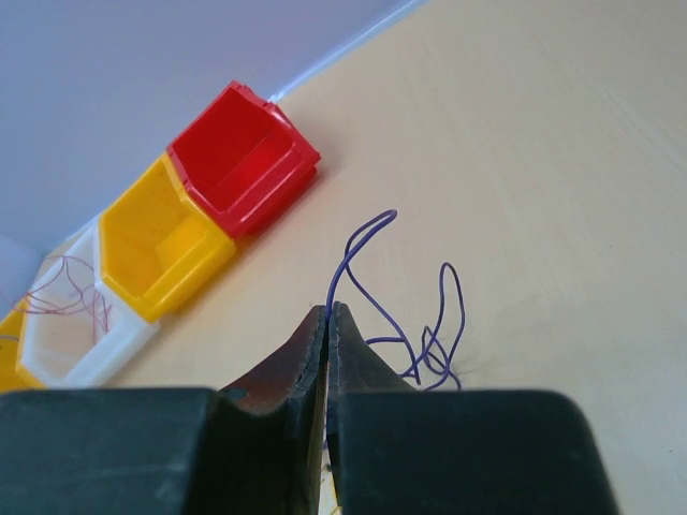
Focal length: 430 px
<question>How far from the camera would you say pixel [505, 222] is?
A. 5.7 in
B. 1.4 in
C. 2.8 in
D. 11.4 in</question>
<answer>D.</answer>
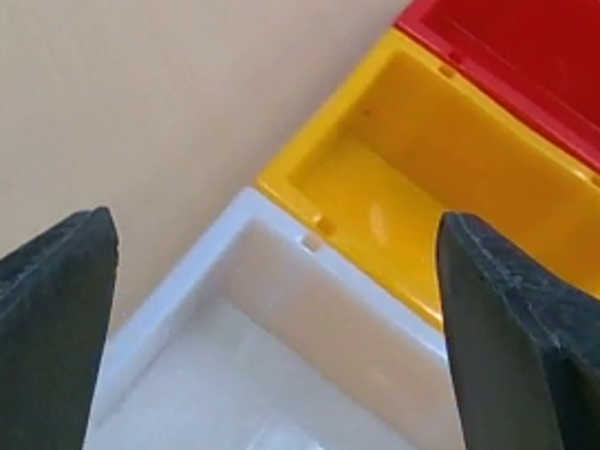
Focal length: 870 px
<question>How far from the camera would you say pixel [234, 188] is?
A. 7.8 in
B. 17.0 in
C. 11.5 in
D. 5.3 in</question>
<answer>B.</answer>
